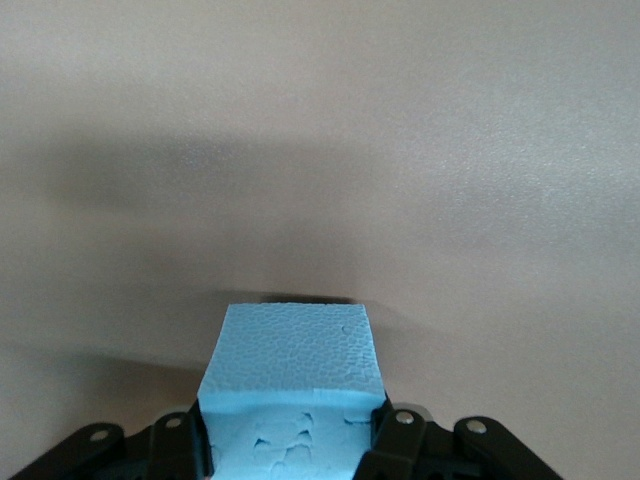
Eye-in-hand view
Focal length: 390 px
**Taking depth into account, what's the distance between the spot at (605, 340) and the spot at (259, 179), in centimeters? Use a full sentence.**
Measured point to point, the spot at (605, 340) and the spot at (259, 179) are 17.3cm apart.

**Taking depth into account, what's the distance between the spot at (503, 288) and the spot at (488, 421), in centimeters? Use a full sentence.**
Measured point to point, the spot at (503, 288) and the spot at (488, 421) are 8.1cm apart.

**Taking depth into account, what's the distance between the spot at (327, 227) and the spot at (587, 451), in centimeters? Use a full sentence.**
Measured point to point, the spot at (327, 227) and the spot at (587, 451) are 16.5cm apart.

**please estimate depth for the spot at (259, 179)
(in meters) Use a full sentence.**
The distance from the camera to the spot at (259, 179) is 0.176m.

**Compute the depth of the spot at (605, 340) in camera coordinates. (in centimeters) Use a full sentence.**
The spot at (605, 340) has a depth from the camera of 17.3cm.

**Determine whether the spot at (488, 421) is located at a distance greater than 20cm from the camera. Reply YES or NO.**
NO

